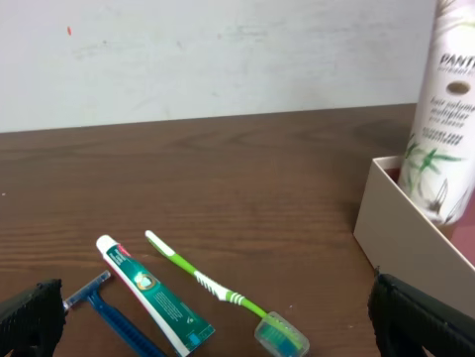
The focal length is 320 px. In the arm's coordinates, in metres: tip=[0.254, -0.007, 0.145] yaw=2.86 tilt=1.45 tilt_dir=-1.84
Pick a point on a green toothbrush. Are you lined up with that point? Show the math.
Green toothbrush: pixel (281, 338)
Going straight down, the gripper lands: below the image
Error right in the image ~ 0.049 m
Error up in the image ~ 0.072 m
Image right, in the arm's axes = (cos(yaw), sin(yaw)) = (cos(2.86), sin(2.86)) = (-0.961, 0.278)
Image up, in the arm's axes = (-sin(yaw), cos(yaw)) = (-0.278, -0.961)
Move = error right * image right + error up * image up = 0.049 * (-0.961, 0.278) + 0.072 * (-0.278, -0.961) = (-0.067, -0.056) m
Goal = tip + move = (0.254, -0.007) + (-0.067, -0.056) = (0.187, -0.063) m
Length of the move = sqrt((-0.067)**2 + (-0.056)**2) = 0.087 m
Lined up (within 0.02 m)? 0.087 >= 0.02, so no
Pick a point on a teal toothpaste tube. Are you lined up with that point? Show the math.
Teal toothpaste tube: pixel (186, 330)
Going straight down, the gripper lands: below the image
Error right in the image ~ -0.022 m
Error up in the image ~ 0.083 m
Image right, in the arm's axes = (cos(yaw), sin(yaw)) = (cos(2.86), sin(2.86)) = (-0.961, 0.278)
Image up, in the arm's axes = (-sin(yaw), cos(yaw)) = (-0.278, -0.961)
Move = error right * image right + error up * image up = -0.022 * (-0.961, 0.278) + 0.083 * (-0.278, -0.961) = (-0.002, -0.086) m
Goal = tip + move = (0.254, -0.007) + (-0.002, -0.086) = (0.252, -0.093) m
Length of the move = sqrt((-0.002)**2 + (-0.086)**2) = 0.086 m
Lined up (within 0.02 m)? 0.086 >= 0.02, so no
